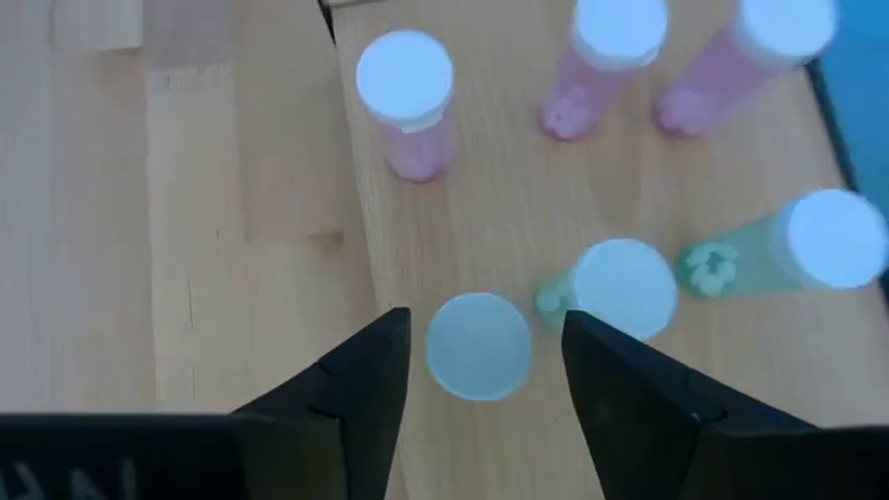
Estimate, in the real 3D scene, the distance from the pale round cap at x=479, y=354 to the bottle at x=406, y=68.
7.9 centimetres

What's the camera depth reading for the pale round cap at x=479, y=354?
11.2 centimetres

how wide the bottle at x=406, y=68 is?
2.2 centimetres

